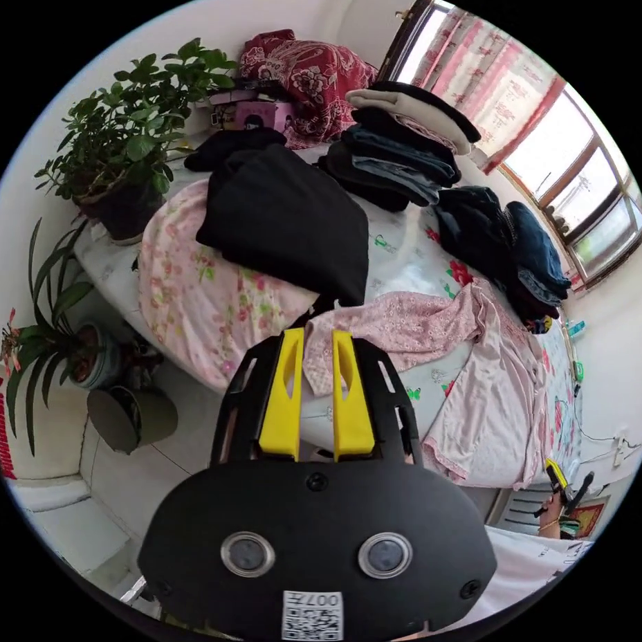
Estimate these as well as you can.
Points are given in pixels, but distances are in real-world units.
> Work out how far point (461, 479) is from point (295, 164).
About 28.8 inches.
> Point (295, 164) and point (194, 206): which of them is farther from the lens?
Point (295, 164).
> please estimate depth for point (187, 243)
About 8.6 inches.
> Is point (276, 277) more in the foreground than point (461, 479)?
Yep.
